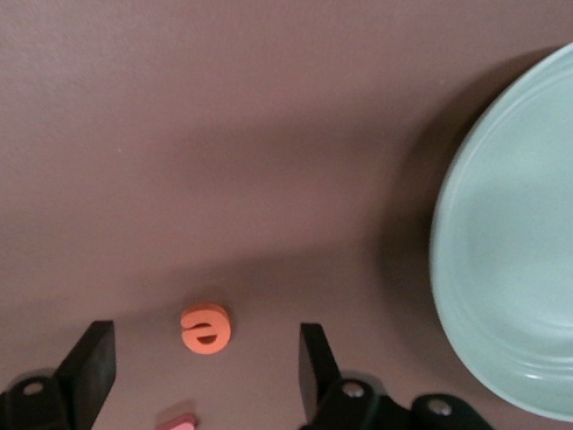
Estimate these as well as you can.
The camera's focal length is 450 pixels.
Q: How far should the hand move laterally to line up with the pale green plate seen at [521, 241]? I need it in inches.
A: Right: 6.1in
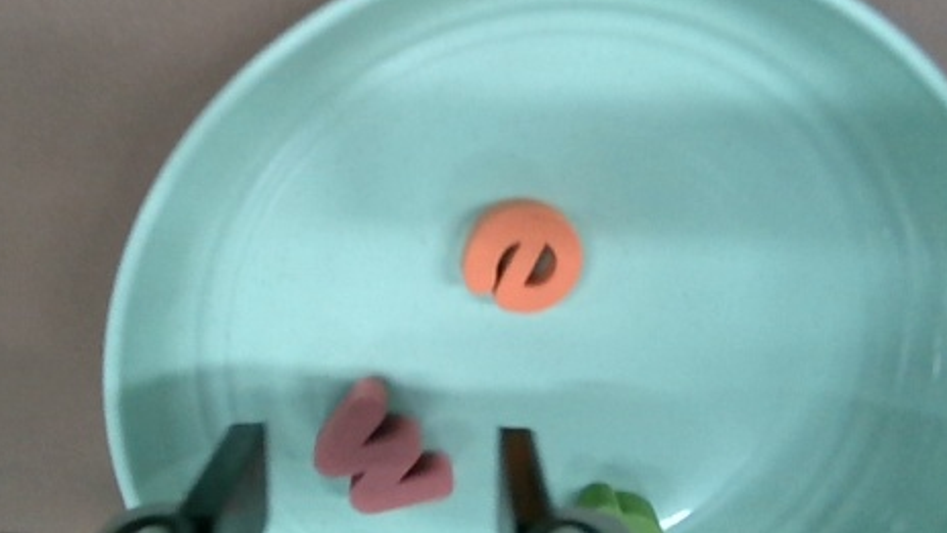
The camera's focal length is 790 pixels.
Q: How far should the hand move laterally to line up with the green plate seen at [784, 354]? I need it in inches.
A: Right: 3.7in
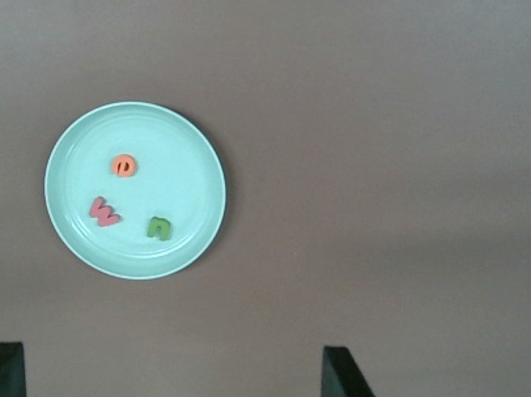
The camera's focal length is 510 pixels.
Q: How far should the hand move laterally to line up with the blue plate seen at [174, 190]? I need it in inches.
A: Left: 1.0in
